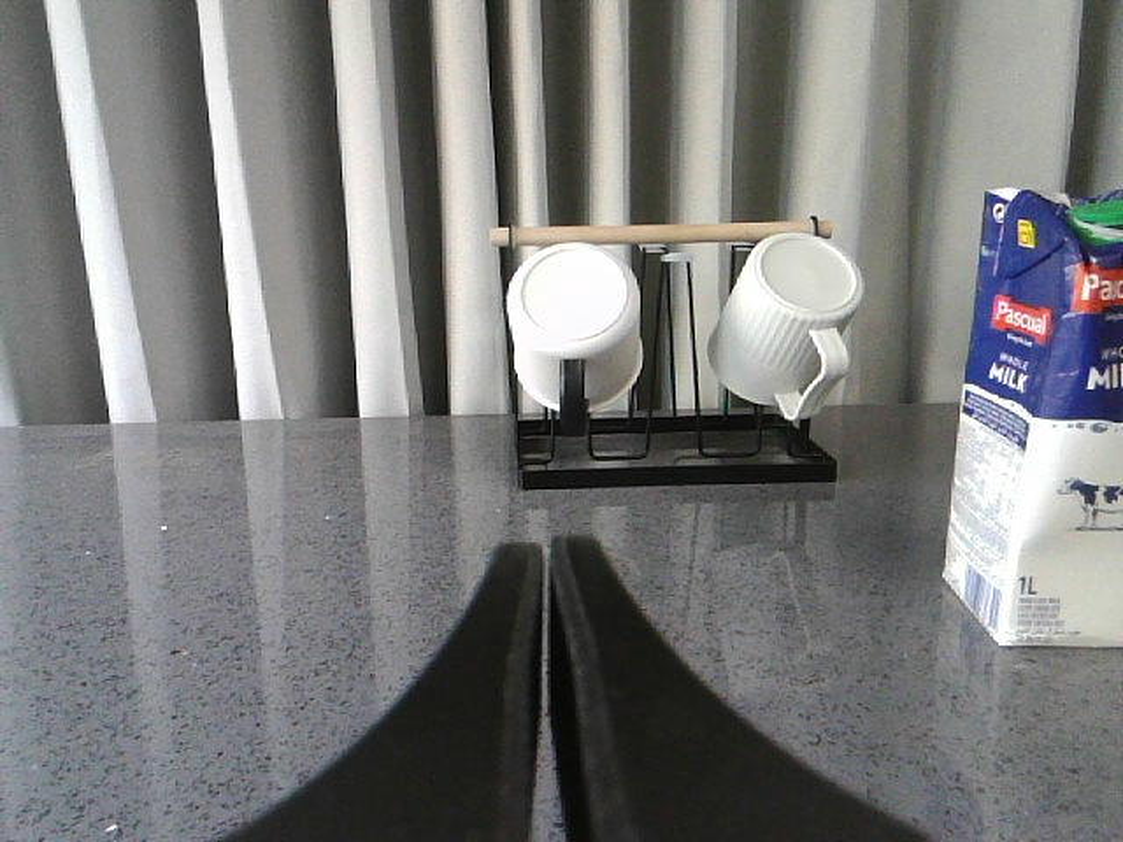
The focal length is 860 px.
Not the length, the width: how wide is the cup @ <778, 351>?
~0.084 meters
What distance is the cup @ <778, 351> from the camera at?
~0.563 meters
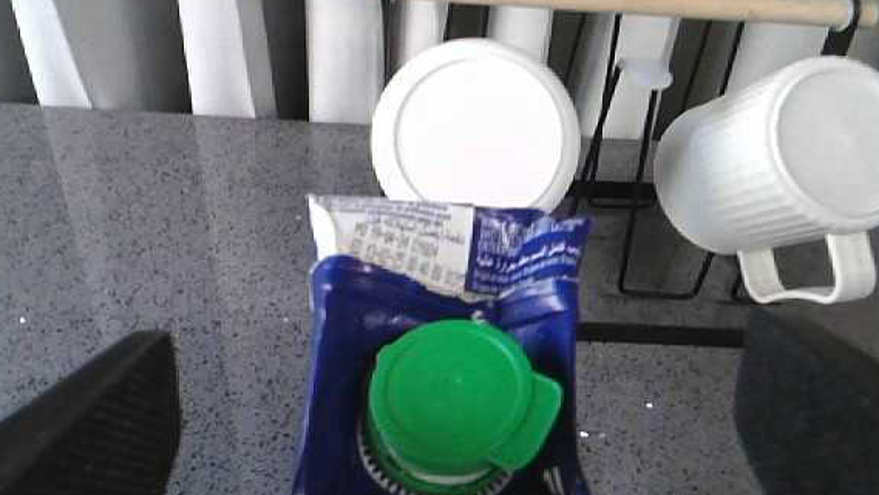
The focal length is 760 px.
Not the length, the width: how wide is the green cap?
~0.034 meters
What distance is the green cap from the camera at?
~0.139 meters
